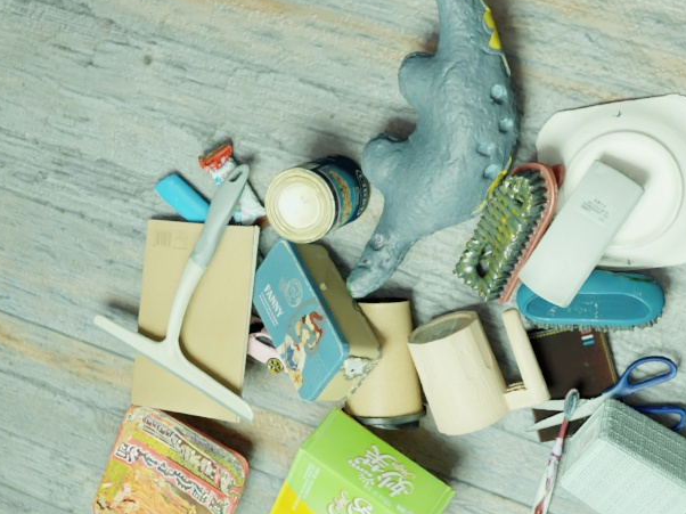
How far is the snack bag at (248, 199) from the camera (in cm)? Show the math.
Edge pixels: (223, 140), (265, 225)
Real span ≈ 10.2 cm
Apparent span = √((265 - 223)² + (225 - 140)²) = 95 px
Focal length ≈ 1050 px
Depth = focal length · real span / apparent span = 1050 · 10.2 / 95 = 112.7 cm
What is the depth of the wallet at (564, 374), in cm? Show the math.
Edge pixels: (548, 330), (548, 442)
Real span ≈ 11.5 cm
Apparent span = 442 - 330 = 112 px
Depth = focal length · real span / apparent span = 1050 · 11.5 / 112 = 107.8 cm
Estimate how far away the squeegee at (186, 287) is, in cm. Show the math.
Edge pixels: (241, 165), (246, 422)
Real span ≈ 27.3 cm
Apparent span = √((246 - 241)² + (422 - 165)²) = 257 px
Depth = focal length · real span / apparent span = 1050 · 27.3 / 257 = 111.5 cm
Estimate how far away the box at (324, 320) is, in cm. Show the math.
Edge pixels: (267, 253), (348, 396)
Real span ≈ 17.1 cm
Apparent span = √((348 - 267)² + (396 - 253)²) = 164 px
Depth = focal length · real span / apparent span = 1050 · 17.1 / 164 = 109.5 cm
